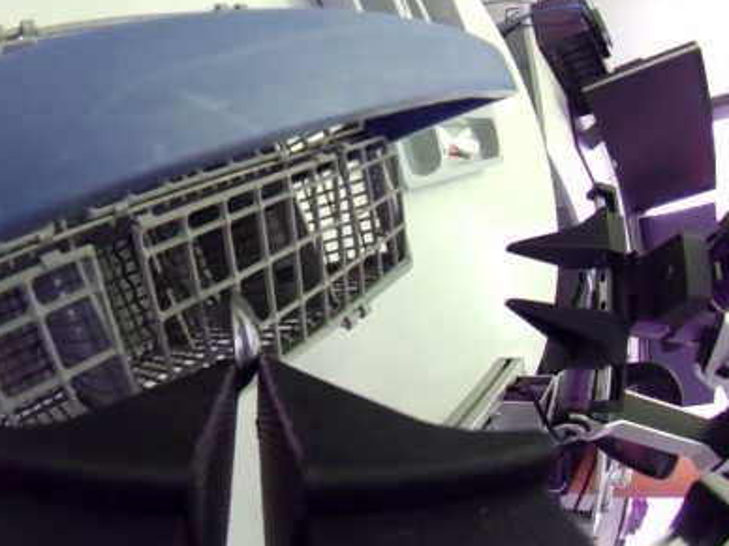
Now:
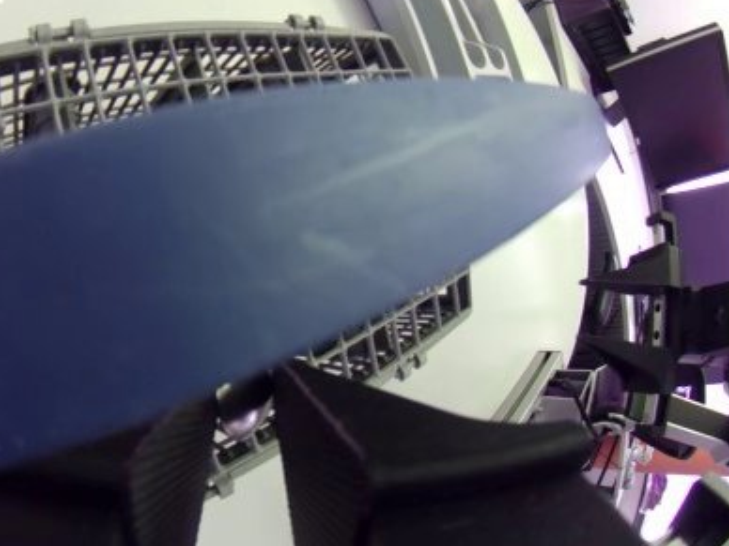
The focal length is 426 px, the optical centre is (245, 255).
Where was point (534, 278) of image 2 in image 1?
[494, 284]
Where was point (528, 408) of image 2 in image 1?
[483, 414]
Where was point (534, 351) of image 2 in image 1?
[494, 358]
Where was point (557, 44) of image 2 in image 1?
[533, 66]
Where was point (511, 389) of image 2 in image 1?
[467, 395]
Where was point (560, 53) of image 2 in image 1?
[536, 75]
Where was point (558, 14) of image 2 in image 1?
[536, 36]
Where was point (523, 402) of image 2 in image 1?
[477, 408]
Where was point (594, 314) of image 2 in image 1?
hidden
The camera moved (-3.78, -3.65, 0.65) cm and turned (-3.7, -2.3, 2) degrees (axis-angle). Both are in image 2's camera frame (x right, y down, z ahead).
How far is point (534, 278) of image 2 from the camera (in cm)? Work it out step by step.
In image 1: (494, 284)
Lens distortion: too large to triangulate
Estimated depth ~ 49.4 cm
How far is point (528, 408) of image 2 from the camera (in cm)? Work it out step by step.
In image 1: (483, 414)
Lens distortion: too large to triangulate
Estimated depth ~ 39.2 cm
